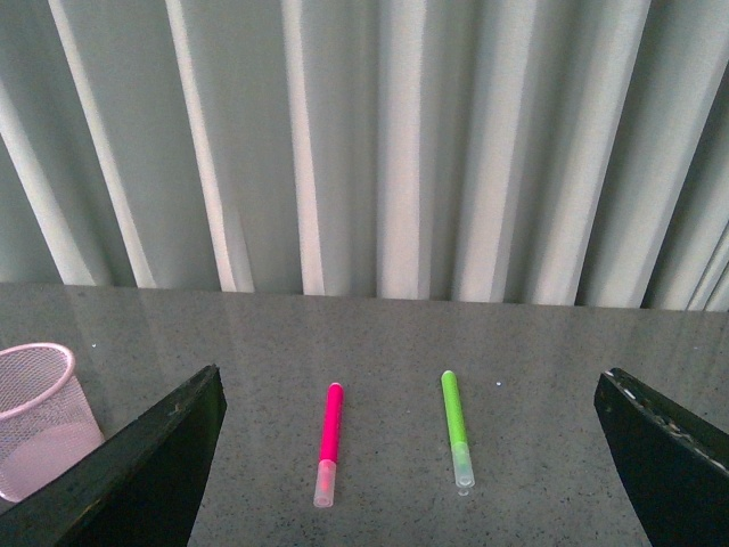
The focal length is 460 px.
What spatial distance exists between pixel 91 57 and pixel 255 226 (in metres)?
0.264

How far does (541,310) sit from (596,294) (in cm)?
8.5

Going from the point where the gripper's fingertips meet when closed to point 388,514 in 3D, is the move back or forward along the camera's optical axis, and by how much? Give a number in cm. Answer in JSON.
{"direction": "forward", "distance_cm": 25.5}

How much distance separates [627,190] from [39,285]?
826 mm

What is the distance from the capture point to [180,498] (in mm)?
82

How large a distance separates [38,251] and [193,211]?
0.878ft

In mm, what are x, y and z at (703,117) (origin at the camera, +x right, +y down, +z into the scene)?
(361, -172, 479)

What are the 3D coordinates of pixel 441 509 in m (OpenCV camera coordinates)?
(0.061, 0.184, 0.359)

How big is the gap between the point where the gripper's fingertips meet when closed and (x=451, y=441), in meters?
0.340

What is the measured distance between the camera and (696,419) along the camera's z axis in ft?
0.256

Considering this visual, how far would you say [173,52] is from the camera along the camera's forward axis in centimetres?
53.3

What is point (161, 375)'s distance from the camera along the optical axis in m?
0.506

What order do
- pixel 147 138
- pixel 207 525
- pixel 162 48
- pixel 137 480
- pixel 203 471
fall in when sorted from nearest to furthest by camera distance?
pixel 137 480 → pixel 203 471 → pixel 207 525 → pixel 162 48 → pixel 147 138

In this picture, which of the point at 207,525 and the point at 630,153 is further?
the point at 630,153

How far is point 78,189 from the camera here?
62.3 centimetres

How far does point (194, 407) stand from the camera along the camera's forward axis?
0.279 feet

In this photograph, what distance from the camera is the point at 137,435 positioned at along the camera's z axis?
7.5 centimetres

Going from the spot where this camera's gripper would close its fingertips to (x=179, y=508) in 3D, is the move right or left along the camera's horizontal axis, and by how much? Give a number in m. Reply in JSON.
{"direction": "left", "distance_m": 0.042}

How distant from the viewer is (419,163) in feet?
1.753

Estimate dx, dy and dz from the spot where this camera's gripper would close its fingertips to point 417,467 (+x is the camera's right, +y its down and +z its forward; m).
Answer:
(0.038, 0.142, 0.292)

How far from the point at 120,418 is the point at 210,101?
0.357 m

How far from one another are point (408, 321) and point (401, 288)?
0.065 m

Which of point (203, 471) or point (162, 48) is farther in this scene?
point (162, 48)

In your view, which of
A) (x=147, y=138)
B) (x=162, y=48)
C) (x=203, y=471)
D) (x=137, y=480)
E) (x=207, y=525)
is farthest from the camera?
(x=147, y=138)

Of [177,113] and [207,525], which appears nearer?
[207,525]

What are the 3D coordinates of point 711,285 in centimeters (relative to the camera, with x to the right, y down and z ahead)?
(45.7, 0.9, 59.3)

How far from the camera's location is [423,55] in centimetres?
47.3
